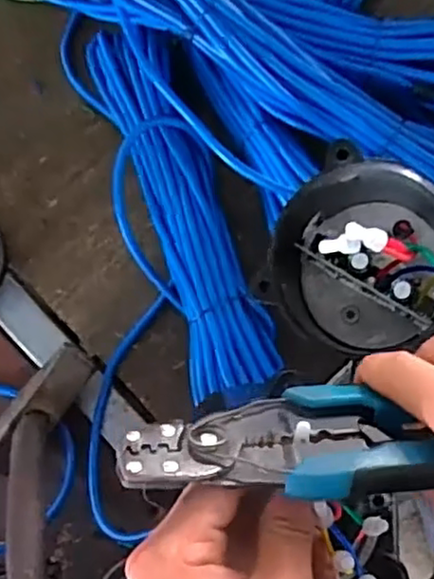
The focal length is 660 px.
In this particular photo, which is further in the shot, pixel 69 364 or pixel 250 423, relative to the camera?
pixel 69 364

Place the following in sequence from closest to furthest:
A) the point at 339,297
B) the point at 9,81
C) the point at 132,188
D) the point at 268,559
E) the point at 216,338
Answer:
the point at 268,559 < the point at 339,297 < the point at 216,338 < the point at 132,188 < the point at 9,81

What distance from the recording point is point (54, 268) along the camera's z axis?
621 millimetres

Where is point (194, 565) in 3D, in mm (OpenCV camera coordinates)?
(-9, 98, 227)

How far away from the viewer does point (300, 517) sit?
0.816 ft

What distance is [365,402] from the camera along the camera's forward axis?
0.269m

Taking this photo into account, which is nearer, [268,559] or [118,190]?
[268,559]

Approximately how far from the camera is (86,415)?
576 millimetres

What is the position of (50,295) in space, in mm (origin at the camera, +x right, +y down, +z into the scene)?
(-146, 8, 615)

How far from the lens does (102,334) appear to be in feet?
1.989

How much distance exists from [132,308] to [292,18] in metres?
0.270

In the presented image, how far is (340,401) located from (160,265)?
32.8cm

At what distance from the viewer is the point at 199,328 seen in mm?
537

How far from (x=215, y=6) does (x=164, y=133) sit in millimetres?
106

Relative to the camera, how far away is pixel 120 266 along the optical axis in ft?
2.024

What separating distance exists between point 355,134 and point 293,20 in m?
0.097

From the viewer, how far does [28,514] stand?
438 mm

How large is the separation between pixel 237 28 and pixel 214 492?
0.398m

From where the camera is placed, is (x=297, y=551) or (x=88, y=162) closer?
(x=297, y=551)

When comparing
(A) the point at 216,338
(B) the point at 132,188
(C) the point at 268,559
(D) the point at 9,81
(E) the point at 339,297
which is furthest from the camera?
(D) the point at 9,81

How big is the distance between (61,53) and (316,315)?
0.416m

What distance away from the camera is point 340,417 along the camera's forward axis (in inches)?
10.57

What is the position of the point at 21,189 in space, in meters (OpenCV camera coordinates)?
(-0.173, -0.086, 0.641)
